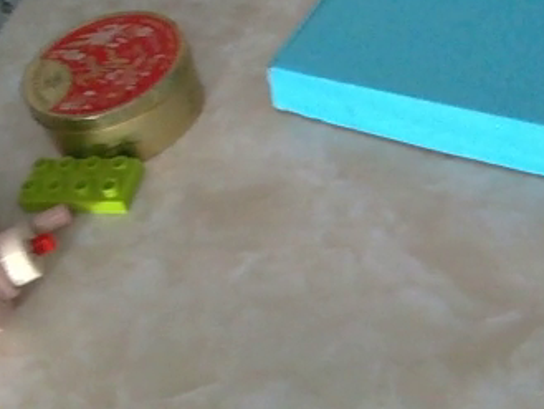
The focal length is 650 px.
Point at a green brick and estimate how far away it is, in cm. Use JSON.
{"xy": [98, 186], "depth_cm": 34.3}
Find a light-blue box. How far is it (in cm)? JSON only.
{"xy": [536, 70], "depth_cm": 32.0}
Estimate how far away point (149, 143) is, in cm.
36.2
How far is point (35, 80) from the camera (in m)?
0.372
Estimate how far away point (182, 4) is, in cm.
47.7
